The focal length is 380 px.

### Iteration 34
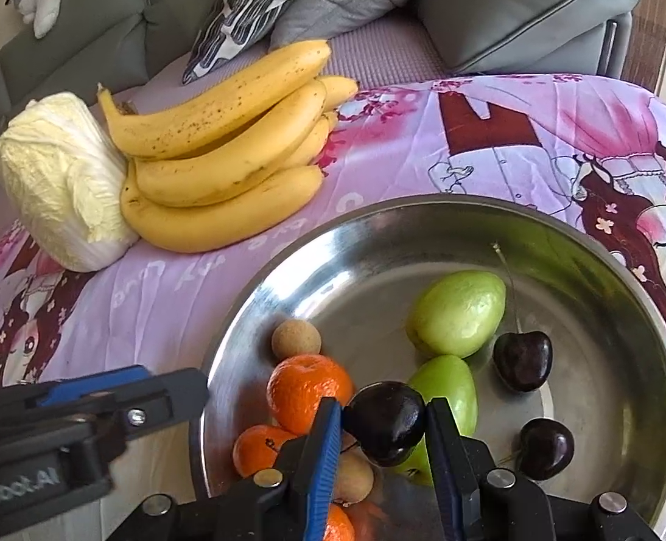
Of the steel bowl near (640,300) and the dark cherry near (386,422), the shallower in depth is the dark cherry.

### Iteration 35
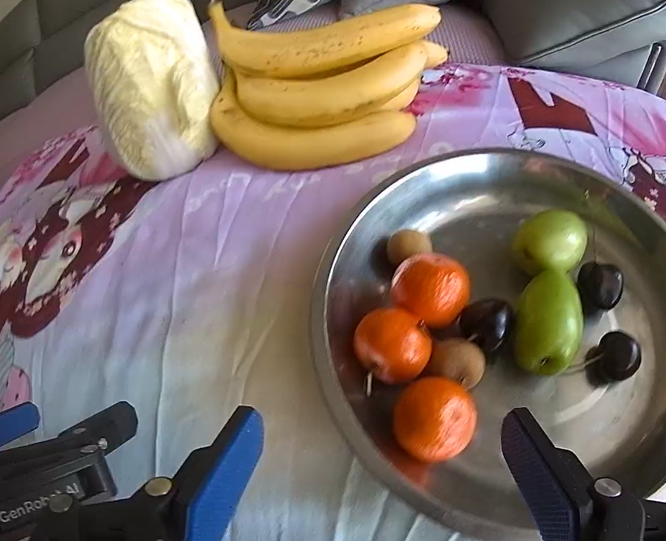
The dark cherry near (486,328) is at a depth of 6.5in.
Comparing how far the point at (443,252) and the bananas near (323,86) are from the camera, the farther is the bananas near (323,86).
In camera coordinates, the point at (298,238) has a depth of 9.8in.
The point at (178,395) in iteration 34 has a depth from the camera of 4.8in.
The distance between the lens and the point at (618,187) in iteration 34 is 8.3in.
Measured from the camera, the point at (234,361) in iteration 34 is 7.5in away.
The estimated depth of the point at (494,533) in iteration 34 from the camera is 2.2in.
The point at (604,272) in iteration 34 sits 6.1in from the camera.
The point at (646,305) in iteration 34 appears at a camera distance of 5.2in.
